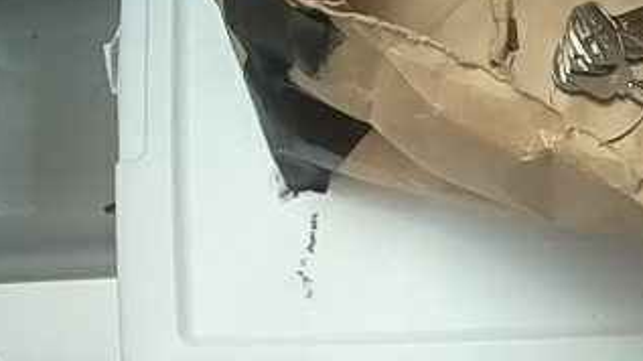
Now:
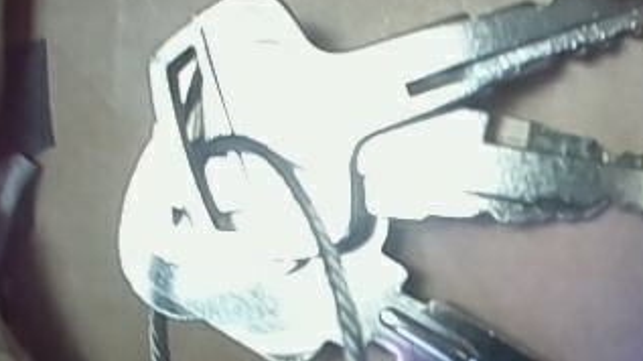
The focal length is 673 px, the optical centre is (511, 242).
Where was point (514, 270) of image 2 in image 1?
out of view
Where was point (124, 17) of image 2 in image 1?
[542, 11]
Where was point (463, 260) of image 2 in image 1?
out of view
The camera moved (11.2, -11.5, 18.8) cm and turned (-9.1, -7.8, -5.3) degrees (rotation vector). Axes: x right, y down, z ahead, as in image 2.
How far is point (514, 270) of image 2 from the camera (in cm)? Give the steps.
In image 1: out of view, so can't triangulate
Depth: about 7.8 cm
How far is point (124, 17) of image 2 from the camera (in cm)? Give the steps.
In image 1: (542, 11)
Lens distortion: too large to triangulate
Depth: about 8.1 cm
